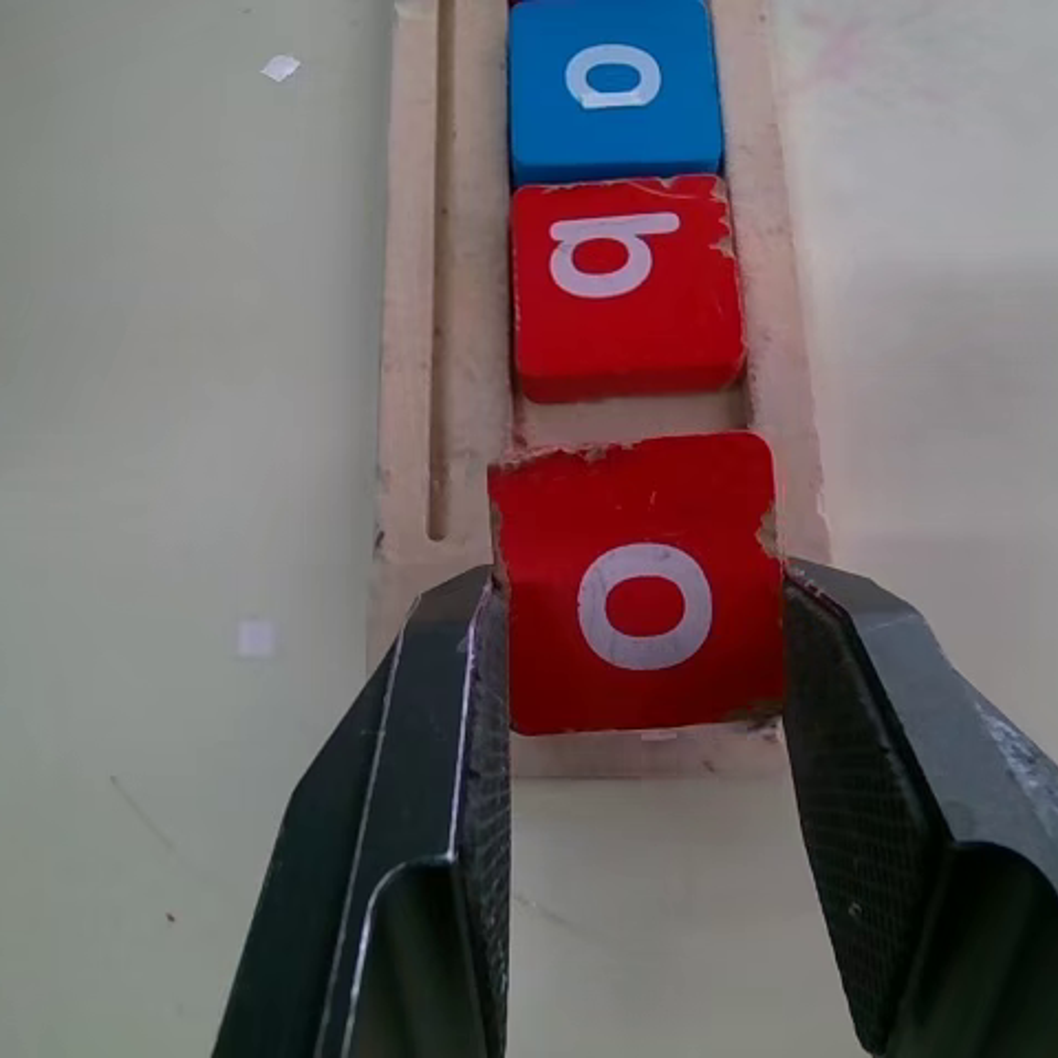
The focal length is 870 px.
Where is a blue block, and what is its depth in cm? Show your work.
Pixel: (611, 78)
Endpoints: (510, 93), (717, 84)
Size in pixels = sqrt((717 - 510)**2 + (93 - 84)**2) = 207 px
Actual size ~ 3.2 cm
Distance = focal length * actual size / size in pixels = 870 * 3.2 / 207 = 13.4 cm
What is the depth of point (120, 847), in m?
0.11
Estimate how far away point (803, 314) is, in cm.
13.3
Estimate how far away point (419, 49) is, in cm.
14.2
